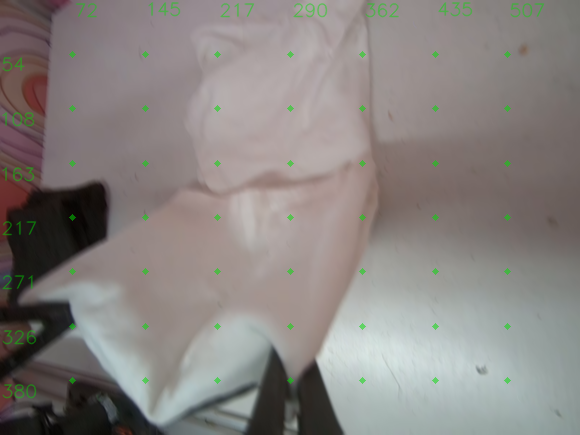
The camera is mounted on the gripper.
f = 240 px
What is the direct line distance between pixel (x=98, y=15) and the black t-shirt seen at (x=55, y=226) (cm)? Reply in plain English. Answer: roughly 40.4 cm
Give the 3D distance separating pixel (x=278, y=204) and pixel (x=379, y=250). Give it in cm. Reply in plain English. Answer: Roughly 11.3 cm in a straight line.
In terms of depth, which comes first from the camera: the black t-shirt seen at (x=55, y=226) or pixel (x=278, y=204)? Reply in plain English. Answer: I'd say pixel (x=278, y=204).
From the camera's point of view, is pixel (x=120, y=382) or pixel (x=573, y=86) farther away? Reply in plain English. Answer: Pixel (x=573, y=86), it's more distant.
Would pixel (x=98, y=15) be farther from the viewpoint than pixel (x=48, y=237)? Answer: yes
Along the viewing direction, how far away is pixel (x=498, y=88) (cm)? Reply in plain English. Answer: Looks like 20.9 cm.
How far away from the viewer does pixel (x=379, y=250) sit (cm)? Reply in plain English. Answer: Approximately 23.7 cm.
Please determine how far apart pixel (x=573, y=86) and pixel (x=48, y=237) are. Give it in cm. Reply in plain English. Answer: That's roughly 68.0 cm.
